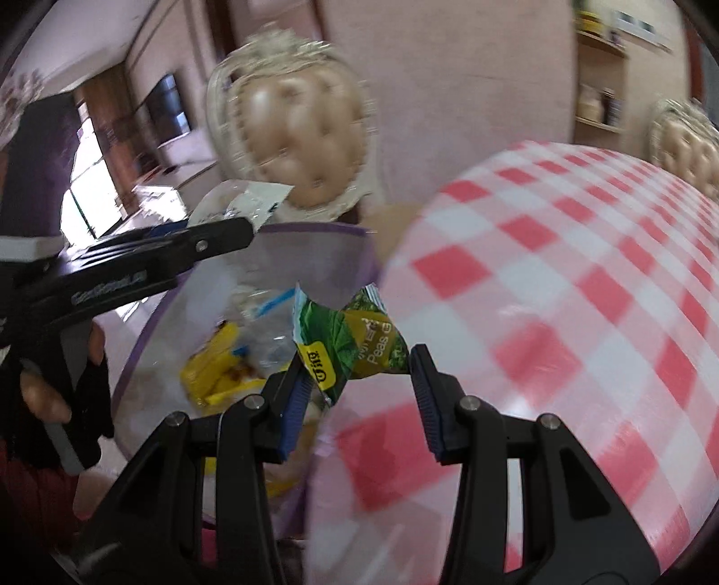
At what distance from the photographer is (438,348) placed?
0.568ft

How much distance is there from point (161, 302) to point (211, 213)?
20.3 centimetres

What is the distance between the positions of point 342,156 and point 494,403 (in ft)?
2.203

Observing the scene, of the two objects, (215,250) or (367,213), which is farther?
(367,213)

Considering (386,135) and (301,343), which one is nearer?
(301,343)

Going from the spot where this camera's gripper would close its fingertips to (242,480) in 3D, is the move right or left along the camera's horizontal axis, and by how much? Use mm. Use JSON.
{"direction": "left", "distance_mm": 28}

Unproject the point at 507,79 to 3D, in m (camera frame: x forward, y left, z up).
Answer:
(0.669, -0.500, 0.693)

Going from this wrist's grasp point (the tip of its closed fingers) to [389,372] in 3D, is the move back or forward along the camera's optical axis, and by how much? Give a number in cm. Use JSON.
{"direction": "back", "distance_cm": 2.2}

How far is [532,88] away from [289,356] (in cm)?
104.8

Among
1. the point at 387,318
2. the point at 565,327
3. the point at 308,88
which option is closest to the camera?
the point at 387,318

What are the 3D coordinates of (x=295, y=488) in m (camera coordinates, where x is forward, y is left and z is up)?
(0.130, 0.042, -0.128)

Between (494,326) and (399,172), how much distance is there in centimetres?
116.0

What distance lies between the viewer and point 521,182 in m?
0.331

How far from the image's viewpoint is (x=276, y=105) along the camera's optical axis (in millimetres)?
492

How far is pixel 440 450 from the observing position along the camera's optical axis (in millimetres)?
65

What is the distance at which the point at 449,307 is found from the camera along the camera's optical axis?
0.644ft

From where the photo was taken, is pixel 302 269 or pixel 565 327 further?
pixel 302 269

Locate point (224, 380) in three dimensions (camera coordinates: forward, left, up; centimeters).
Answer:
(27.5, 16.0, -11.6)

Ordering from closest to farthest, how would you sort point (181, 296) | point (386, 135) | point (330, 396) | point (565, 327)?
point (330, 396) → point (565, 327) → point (181, 296) → point (386, 135)

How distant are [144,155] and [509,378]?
397.3cm

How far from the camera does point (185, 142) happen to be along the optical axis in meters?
2.085

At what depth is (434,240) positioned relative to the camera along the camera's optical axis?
0.257 m

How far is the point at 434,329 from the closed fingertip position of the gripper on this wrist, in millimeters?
74

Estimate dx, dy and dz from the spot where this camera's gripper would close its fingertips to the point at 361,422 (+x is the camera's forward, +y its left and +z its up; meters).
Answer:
(0.016, 0.002, -0.046)

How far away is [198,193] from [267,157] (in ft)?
5.880

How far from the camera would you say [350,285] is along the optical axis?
36.2 cm

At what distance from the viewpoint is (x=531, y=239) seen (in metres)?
0.239
